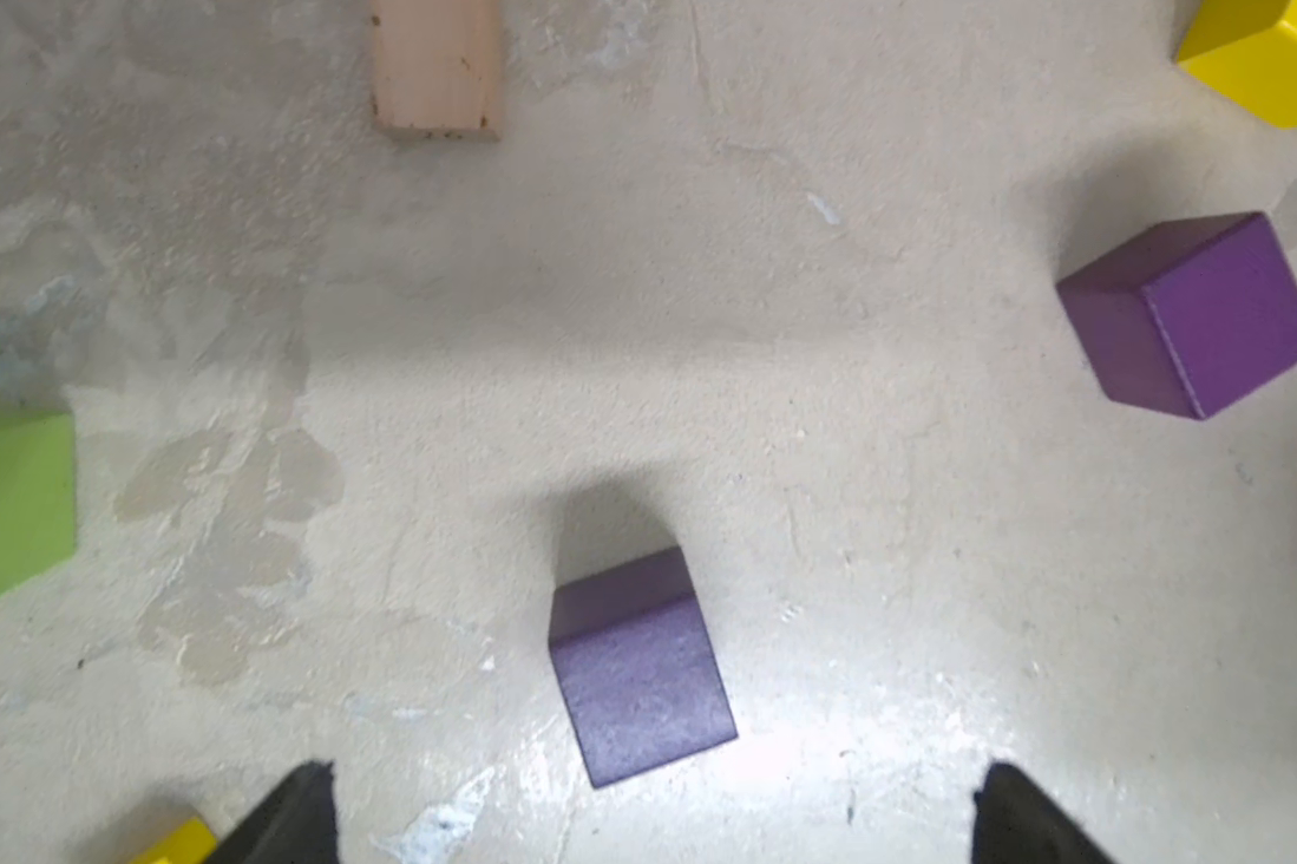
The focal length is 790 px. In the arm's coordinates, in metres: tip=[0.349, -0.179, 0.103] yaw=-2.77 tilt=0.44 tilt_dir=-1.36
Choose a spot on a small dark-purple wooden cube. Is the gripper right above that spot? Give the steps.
Small dark-purple wooden cube: pixel (642, 667)
Spot straight below the gripper: (639, 620)
Offset right in the image: about 0.000 m
Offset up in the image: about -0.009 m
Image right, in the arm's axes = (cos(yaw), sin(yaw)) = (cos(-2.77), sin(-2.77)) = (-0.932, -0.363)
Image up, in the arm's axes = (-sin(yaw), cos(yaw)) = (0.363, -0.932)
Move = offset right * image right + offset up * image up = 0.000 * (-0.932, -0.363) + (-0.009) * (0.363, -0.932) = (-0.003, 0.008) m
Goal = tip + move = (0.349, -0.179) + (-0.003, 0.008) = (0.346, -0.171) m
Distance to move = sqrt((-0.003)^2 + 0.008^2) = 0.009 m
Lined up (within 0.02 m)? 0.009 < 0.02, so yes
